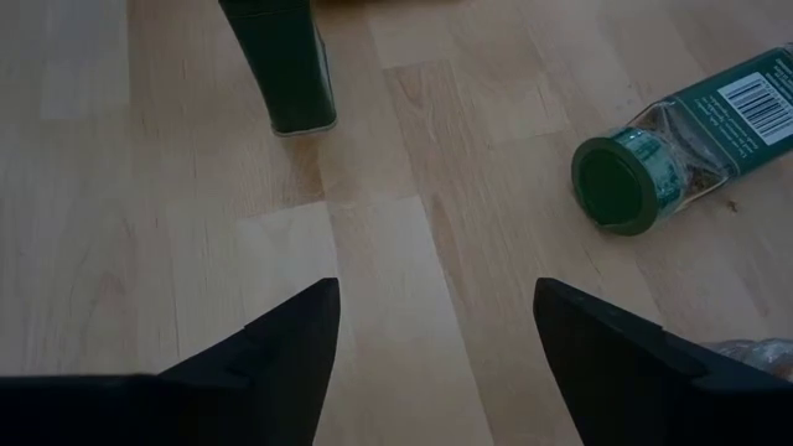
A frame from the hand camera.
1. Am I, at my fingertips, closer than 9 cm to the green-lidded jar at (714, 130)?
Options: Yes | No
No
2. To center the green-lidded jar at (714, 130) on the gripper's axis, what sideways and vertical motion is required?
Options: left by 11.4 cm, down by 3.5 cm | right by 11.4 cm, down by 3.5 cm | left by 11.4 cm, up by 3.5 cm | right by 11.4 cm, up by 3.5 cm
right by 11.4 cm, up by 3.5 cm
